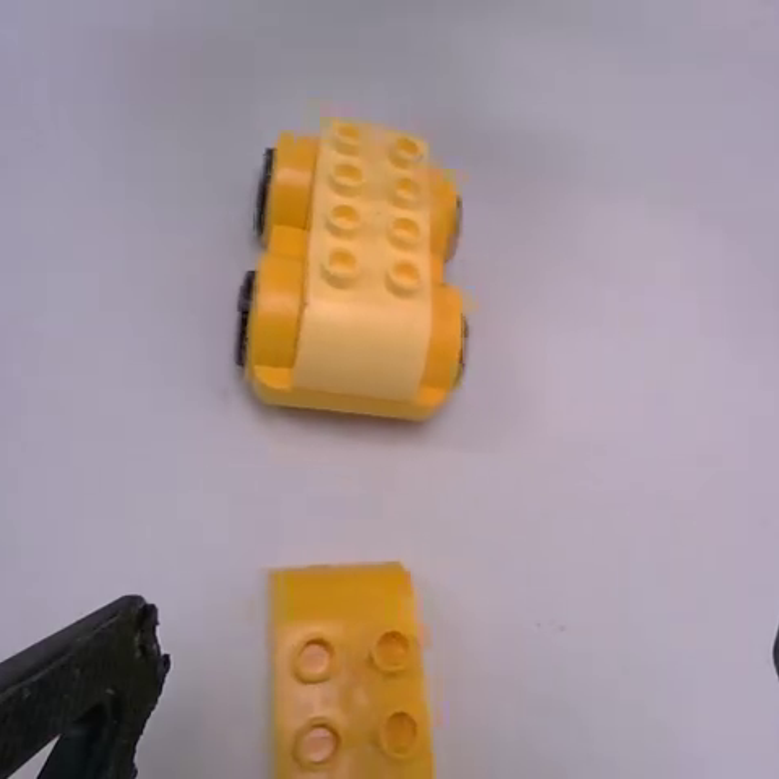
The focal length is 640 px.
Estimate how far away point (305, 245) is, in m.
0.169
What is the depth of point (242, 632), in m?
0.149
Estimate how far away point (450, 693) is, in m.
0.158
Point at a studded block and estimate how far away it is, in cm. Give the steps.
Position in the image: (351, 672)
Edges: (274, 676), (425, 670)
Size in pixels = sqrt((425 - 274)**2 + (676 - 670)**2) = 151 px
True size ~ 3.2 cm
Distance = focal length * true size / size in pixels = 640 * 3.2 / 151 = 13.6 cm
